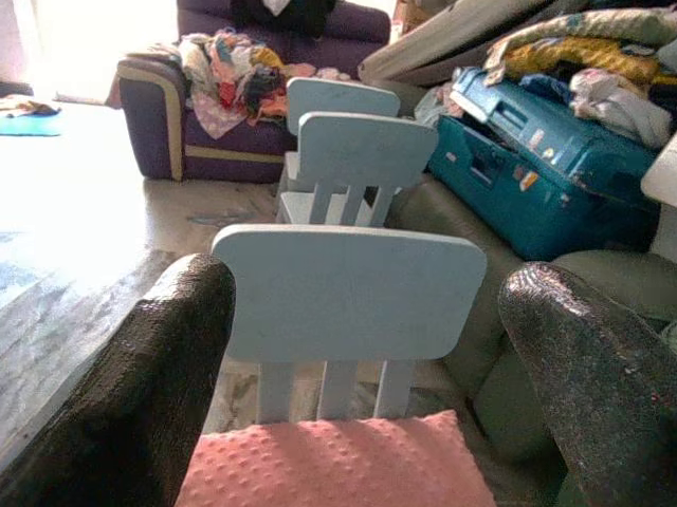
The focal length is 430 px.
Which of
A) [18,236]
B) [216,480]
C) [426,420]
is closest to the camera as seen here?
[216,480]

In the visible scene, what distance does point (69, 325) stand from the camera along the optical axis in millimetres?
1165

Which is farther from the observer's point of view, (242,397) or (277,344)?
(242,397)

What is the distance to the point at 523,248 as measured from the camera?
0.95 metres

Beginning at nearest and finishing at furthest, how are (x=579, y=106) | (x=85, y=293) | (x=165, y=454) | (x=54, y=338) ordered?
1. (x=165, y=454)
2. (x=579, y=106)
3. (x=54, y=338)
4. (x=85, y=293)

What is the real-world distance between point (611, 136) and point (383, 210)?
58.9 cm

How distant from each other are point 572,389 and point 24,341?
135.0cm

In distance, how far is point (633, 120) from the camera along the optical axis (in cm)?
90.9

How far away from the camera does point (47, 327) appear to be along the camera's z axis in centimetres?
114.4

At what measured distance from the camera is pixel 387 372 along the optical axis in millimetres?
652

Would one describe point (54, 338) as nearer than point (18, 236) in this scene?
Yes

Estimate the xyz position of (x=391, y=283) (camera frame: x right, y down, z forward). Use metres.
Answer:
(0.068, 0.046, 0.581)

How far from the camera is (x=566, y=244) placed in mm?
883

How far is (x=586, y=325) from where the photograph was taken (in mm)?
75

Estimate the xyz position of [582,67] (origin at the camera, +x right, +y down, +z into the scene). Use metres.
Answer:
(0.598, -0.454, 1.052)

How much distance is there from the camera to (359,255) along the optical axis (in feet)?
1.82

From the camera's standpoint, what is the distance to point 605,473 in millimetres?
68

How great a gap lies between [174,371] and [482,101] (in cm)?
123.7

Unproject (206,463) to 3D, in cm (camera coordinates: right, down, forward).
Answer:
(-17.7, 28.1, 55.4)

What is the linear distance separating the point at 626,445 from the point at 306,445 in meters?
0.58

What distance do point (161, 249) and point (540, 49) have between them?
1343mm
